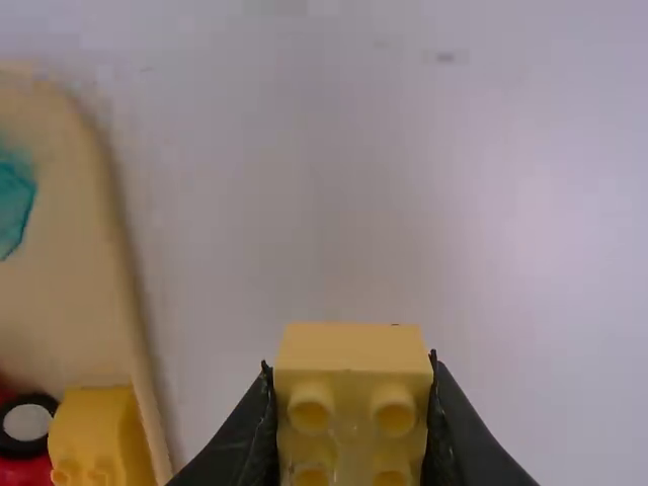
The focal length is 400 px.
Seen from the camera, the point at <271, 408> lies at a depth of 74 mm.
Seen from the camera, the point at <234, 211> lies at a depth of 147 mm.
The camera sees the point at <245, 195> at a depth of 145 mm.
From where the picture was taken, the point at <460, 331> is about 146 mm away.
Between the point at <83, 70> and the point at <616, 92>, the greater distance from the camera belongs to the point at <83, 70>.
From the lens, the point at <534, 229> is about 133 mm away.
